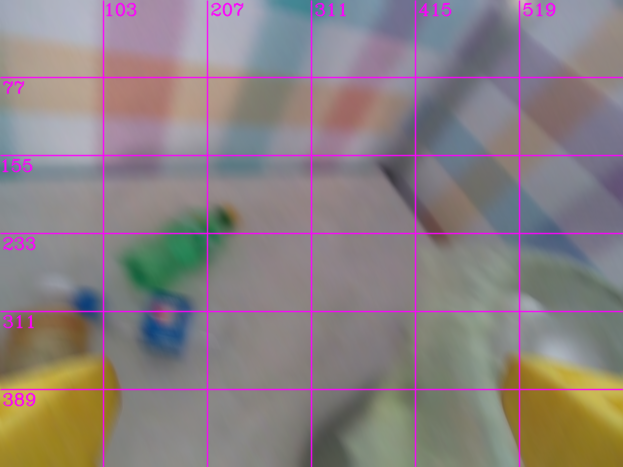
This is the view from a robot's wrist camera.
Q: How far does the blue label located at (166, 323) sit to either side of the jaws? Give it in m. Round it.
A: 0.14 to the left
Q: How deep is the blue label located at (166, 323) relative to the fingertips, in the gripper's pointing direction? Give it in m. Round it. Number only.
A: 0.23
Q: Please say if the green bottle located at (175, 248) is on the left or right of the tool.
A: left
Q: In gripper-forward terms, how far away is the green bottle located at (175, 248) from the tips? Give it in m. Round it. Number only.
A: 0.31
